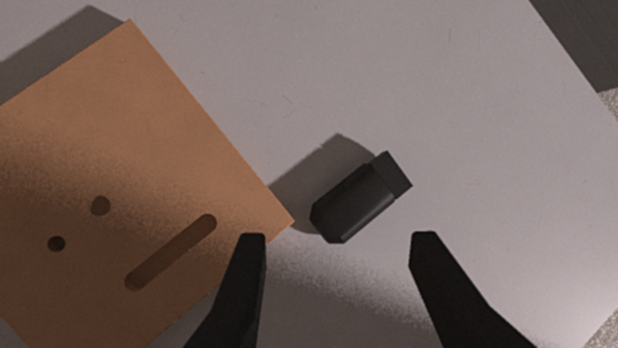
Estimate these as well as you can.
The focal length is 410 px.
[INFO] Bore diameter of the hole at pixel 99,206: 9 millimeters
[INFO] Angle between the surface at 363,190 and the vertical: 89 degrees
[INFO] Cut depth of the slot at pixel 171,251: 9 millimeters
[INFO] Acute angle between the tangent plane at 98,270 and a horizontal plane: 0 degrees
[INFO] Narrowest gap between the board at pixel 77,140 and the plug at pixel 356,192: 8 millimeters
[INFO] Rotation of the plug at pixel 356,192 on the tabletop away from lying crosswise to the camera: 38 degrees
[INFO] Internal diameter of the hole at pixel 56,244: 7 millimeters
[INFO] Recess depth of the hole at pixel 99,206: 5 millimeters
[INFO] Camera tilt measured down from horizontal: 79 degrees
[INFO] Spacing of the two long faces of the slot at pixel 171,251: 9 millimeters
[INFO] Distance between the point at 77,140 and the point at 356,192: 134 millimeters
